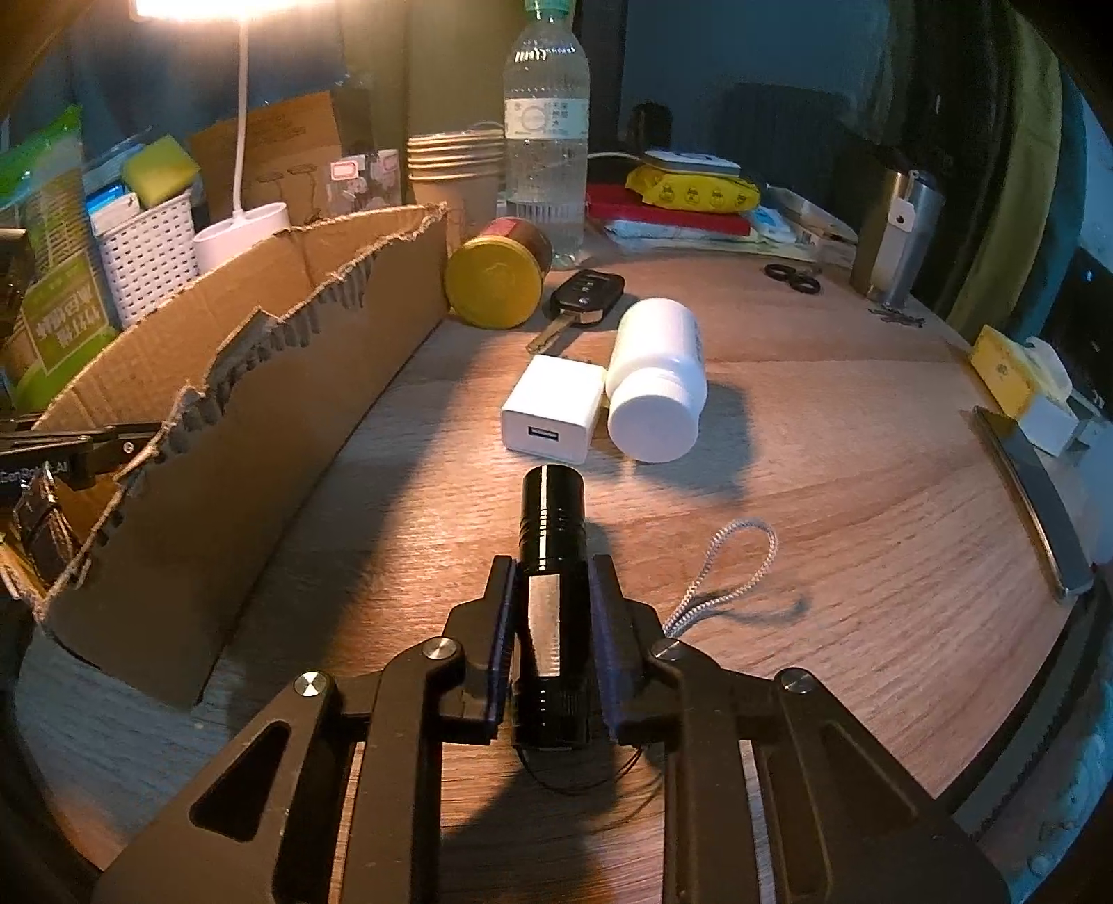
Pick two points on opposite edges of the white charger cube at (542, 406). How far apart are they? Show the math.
Physical size ≈ 3.6 cm
Endpoints: (507, 399), (598, 418)
Size in the image = √((598 − 507)² + (418 − 399)²) = 93 px
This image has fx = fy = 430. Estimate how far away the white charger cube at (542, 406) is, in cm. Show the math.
Distance from the camera = focal length × physical size / size in the image = 430 × 3.6 / 93 = 16.6 cm
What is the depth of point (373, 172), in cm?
24.6
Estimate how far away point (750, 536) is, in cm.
14.7
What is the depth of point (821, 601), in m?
0.125
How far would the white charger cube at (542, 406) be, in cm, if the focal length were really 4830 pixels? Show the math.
Distance from the camera = focal length × physical size / size in the image = 4830 × 3.6 / 93 = 187.0 cm
